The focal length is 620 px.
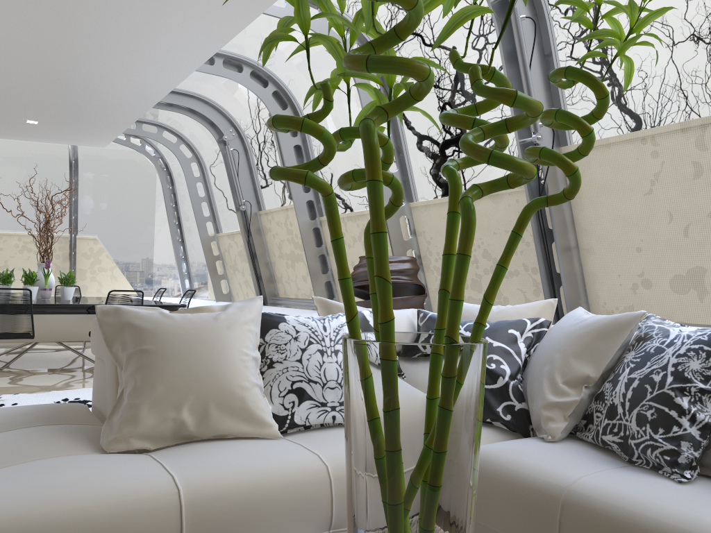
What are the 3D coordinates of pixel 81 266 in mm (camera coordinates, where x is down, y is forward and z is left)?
(6, 10229, 4550)

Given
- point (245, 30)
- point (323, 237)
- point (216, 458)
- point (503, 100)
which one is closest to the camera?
point (503, 100)

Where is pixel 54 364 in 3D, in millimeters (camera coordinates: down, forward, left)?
(1153, 7226, 3532)

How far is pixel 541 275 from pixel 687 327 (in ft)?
6.40

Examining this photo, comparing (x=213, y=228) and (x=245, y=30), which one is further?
(x=213, y=228)

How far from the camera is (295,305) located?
24.2 ft

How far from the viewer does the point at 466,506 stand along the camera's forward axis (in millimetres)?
794

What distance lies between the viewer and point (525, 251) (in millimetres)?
4349

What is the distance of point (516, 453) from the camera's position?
2.00m

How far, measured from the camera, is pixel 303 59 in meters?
5.76

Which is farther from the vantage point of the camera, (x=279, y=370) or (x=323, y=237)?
(x=323, y=237)

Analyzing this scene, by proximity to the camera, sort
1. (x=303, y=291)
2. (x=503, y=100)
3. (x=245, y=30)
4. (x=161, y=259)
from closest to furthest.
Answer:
(x=503, y=100) < (x=245, y=30) < (x=303, y=291) < (x=161, y=259)

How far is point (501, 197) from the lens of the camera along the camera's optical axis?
4.40 meters

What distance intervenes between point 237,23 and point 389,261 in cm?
207

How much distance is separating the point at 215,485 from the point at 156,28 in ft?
12.9

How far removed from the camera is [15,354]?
8042 millimetres

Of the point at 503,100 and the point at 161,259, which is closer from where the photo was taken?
the point at 503,100

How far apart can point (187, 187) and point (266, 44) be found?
938 centimetres

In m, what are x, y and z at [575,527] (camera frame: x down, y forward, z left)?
(0.72, 1.68, -0.60)

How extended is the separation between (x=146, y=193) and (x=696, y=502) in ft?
32.6

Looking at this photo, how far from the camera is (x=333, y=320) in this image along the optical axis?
2.47m

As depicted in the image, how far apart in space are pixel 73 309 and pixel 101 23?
2.96m

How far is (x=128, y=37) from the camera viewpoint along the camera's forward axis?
4799 mm
